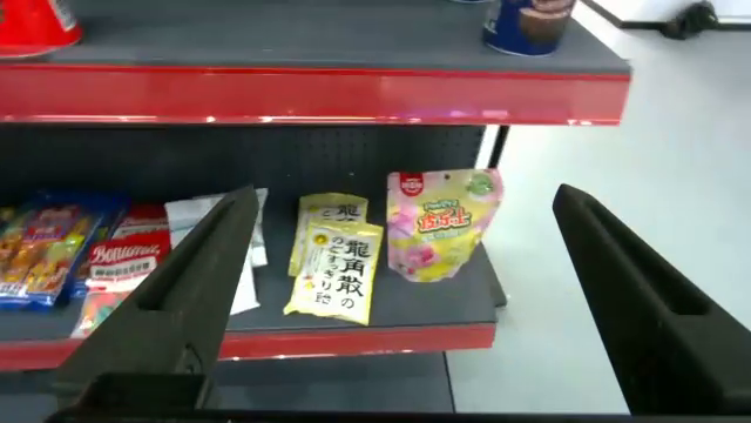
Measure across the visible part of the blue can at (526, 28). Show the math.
Physical span ≈ 6.2 cm
Endpoints: (484, 28), (565, 28)
Apparent span = 565 - 484 = 81 px
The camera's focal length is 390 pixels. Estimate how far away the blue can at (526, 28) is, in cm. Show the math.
Depth = focal length * physical span / apparent span = 390 * 6.2 / 81 = 29.9 cm
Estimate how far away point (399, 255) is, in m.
0.64
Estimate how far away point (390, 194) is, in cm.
55.6
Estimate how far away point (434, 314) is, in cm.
63.1
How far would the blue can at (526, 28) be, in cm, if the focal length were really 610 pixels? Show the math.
Depth = focal length * physical span / apparent span = 610 * 6.2 / 81 = 46.7 cm
